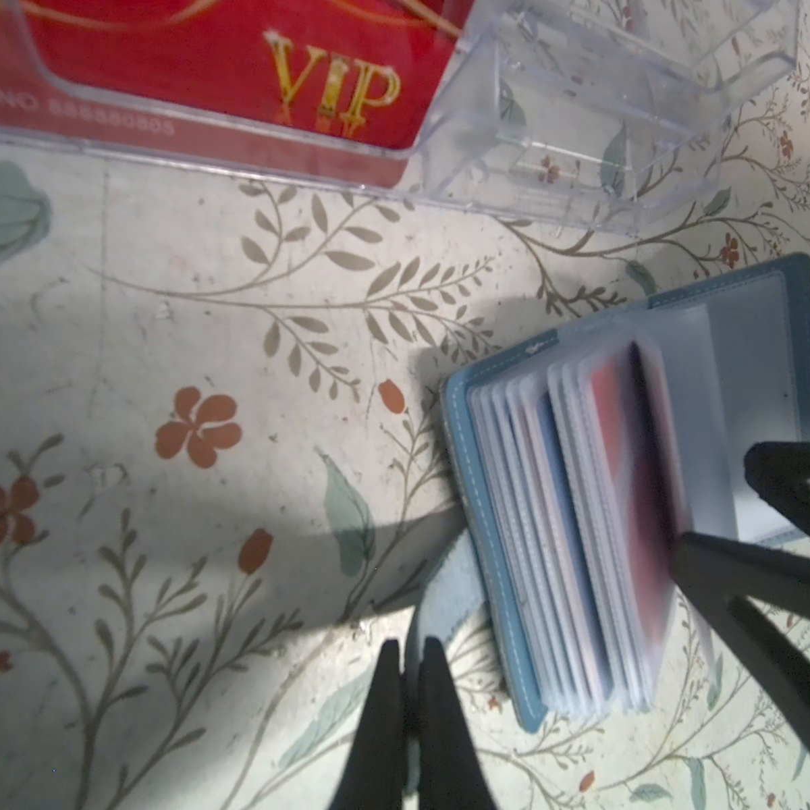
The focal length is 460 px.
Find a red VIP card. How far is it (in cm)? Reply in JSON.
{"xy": [320, 65], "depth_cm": 9.0}
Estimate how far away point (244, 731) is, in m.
0.104
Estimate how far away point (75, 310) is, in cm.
8.8
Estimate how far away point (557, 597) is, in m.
0.121
